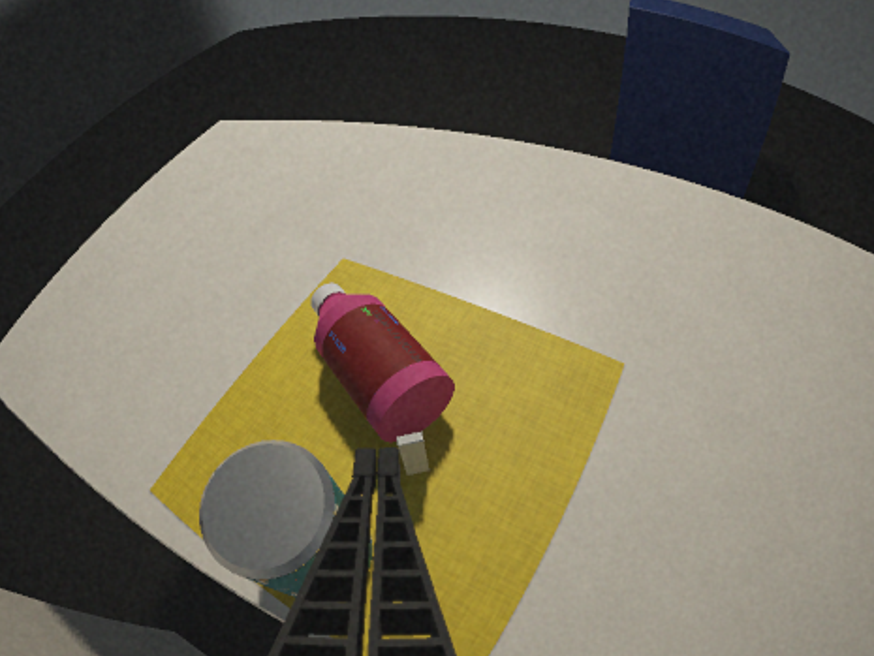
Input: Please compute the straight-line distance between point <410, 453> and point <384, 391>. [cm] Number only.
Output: 4.4
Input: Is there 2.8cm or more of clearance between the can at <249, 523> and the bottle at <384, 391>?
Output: Yes
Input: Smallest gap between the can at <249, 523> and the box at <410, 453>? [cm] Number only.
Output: 4.5
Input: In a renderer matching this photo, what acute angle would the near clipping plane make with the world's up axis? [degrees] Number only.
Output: 51
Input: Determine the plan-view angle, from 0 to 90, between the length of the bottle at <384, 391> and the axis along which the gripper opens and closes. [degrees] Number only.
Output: 57
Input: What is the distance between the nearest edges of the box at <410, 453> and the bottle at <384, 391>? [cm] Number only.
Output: 1.7
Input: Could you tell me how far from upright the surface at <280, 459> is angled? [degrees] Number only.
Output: 90
